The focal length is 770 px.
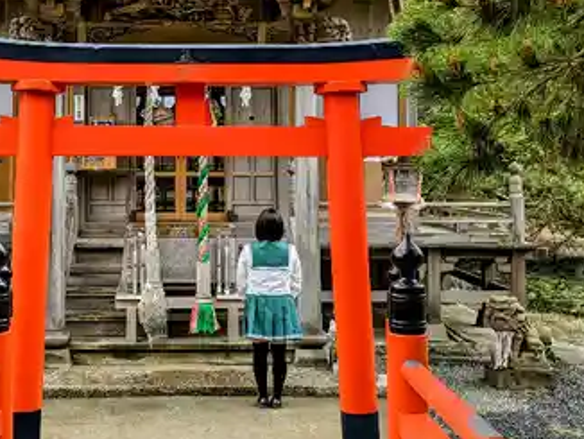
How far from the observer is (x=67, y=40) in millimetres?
7993

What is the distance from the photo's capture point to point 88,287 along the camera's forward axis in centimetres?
828

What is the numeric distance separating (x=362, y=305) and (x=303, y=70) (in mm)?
1403

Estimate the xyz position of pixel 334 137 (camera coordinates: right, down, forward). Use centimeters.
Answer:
(22, -46, 429)

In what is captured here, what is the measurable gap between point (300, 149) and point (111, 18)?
4.76m

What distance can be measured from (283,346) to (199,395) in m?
0.98

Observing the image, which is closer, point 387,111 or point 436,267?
point 387,111

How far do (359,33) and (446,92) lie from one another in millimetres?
5925

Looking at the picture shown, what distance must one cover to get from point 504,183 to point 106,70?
11.0 metres

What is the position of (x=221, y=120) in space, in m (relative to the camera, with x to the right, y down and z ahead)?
(-0.85, -1.18, 9.01)

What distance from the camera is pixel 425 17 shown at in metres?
3.04

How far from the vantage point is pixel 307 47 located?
14.6ft

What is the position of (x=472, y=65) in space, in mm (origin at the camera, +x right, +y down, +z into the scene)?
(661, -580, 2917)

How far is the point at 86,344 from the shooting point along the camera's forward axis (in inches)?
291

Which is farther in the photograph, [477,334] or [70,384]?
[477,334]

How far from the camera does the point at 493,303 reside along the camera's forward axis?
27.3ft

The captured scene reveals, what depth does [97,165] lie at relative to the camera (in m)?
8.28

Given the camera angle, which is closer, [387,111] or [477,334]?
[387,111]

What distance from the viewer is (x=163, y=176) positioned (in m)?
9.04

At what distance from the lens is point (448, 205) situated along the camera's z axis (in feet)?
30.0

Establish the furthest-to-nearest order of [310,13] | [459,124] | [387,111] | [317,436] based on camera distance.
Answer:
1. [310,13]
2. [387,111]
3. [317,436]
4. [459,124]

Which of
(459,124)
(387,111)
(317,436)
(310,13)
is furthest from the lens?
(310,13)

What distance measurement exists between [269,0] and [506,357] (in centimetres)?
439
